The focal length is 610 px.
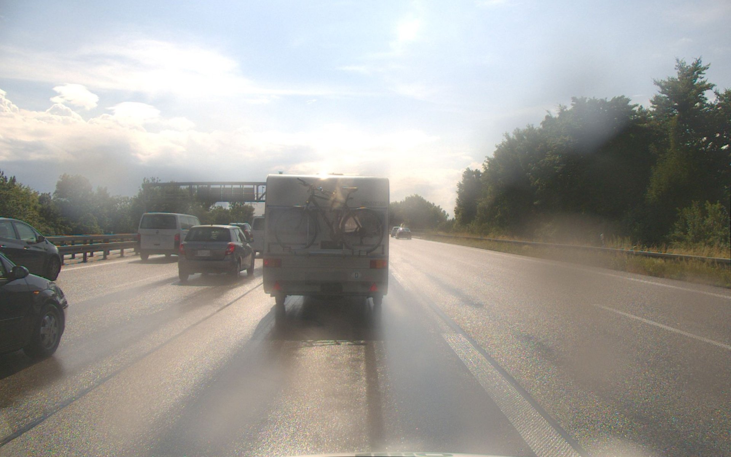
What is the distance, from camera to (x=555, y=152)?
119 feet

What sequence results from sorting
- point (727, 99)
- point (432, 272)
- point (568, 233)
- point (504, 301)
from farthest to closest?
point (568, 233) > point (727, 99) > point (432, 272) > point (504, 301)

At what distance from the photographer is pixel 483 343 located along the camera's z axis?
8.06 m

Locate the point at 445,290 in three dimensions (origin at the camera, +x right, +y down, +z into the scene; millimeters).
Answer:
(1776, 1517, 14827)

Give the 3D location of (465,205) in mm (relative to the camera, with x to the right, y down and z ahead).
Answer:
(11878, -2270, 77749)

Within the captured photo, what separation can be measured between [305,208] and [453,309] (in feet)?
11.8

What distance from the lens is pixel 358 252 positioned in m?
9.87

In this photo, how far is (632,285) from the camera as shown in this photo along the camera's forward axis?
16.9m

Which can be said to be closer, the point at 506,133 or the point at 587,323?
the point at 587,323

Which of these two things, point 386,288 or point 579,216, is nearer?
point 386,288

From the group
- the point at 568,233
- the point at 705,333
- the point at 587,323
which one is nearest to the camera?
the point at 705,333

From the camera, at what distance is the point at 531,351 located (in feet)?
24.9

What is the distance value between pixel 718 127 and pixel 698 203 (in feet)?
24.7

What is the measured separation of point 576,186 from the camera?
38.4 m

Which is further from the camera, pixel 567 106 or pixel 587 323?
pixel 567 106

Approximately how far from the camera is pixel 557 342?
838 centimetres

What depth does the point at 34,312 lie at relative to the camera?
6676mm

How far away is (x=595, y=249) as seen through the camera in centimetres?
2811

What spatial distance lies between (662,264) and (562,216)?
20.1 metres

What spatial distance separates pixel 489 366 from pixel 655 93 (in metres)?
29.7

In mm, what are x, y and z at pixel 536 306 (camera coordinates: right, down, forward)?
(3242, 1534, 12089)

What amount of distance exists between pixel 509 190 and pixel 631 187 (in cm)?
1810

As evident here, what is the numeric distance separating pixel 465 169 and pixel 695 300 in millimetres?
66970
